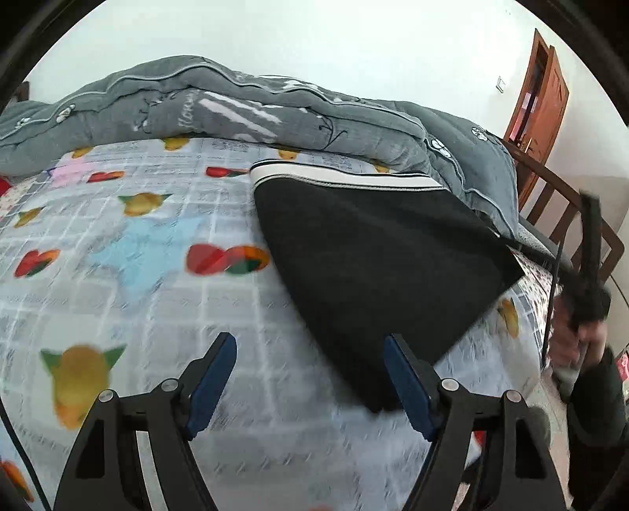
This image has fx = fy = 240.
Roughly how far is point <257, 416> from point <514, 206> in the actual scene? 32.9 inches
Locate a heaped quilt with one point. <243, 114>
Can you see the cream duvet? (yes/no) No
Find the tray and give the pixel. Not in this picture
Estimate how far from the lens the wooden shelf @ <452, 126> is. Can't see any wooden shelf
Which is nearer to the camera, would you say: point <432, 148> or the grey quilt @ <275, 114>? The grey quilt @ <275, 114>
